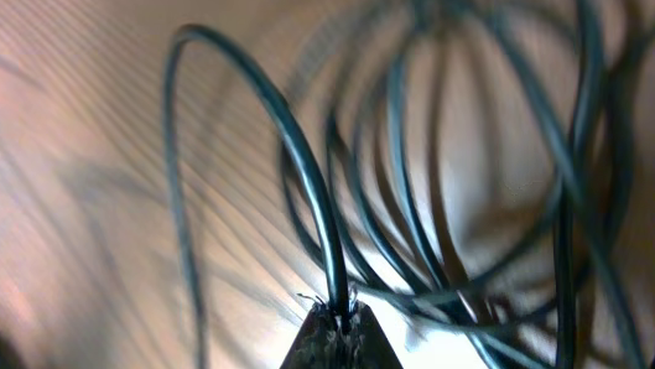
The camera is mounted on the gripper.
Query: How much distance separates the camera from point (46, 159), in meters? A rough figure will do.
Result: 0.27 meters.
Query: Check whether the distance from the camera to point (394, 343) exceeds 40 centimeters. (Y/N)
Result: N.
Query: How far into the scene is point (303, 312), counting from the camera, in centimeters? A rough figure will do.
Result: 17 centimeters.
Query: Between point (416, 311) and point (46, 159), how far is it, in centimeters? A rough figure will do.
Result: 26 centimeters.
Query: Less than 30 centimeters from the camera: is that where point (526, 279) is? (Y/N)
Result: Y.
